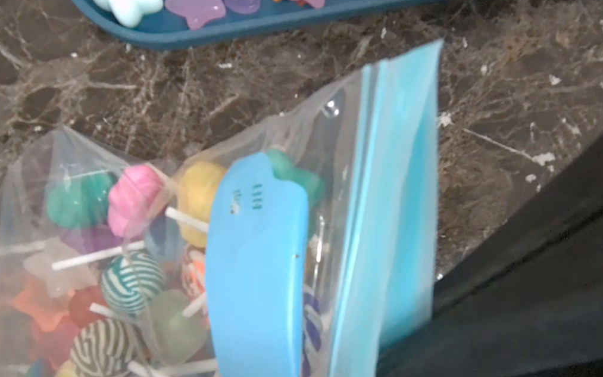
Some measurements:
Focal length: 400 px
Question: Please estimate how far the spot at pixel <528, 347> lies from the spot at pixel <502, 243>.
A. 0.04 m
B. 0.02 m
C. 0.01 m
D. 0.10 m
Answer: B. 0.02 m

Question: Camera-wise, the spot at pixel <124, 14> or the spot at pixel <296, 192>, which is closer?
A. the spot at pixel <296, 192>
B. the spot at pixel <124, 14>
Answer: A. the spot at pixel <296, 192>

Question: From the camera, how far is the spot at pixel <105, 86>?
A. 0.16 m
B. 0.04 m
C. 0.09 m
D. 0.02 m
Answer: A. 0.16 m

Question: Okay, how far behind the spot at pixel <502, 243> does the spot at pixel <333, 49> sit?
A. 0.07 m
B. 0.10 m
Answer: B. 0.10 m

Question: Is the spot at pixel <528, 347> further away from the camera than the spot at pixel <143, 44>?
A. Yes
B. No
Answer: B. No

Question: Find the real distance, not the image one, between the spot at pixel <296, 192> and the spot at pixel <333, 49>.
A. 0.02 m
B. 0.01 m
C. 0.05 m
D. 0.10 m
Answer: D. 0.10 m

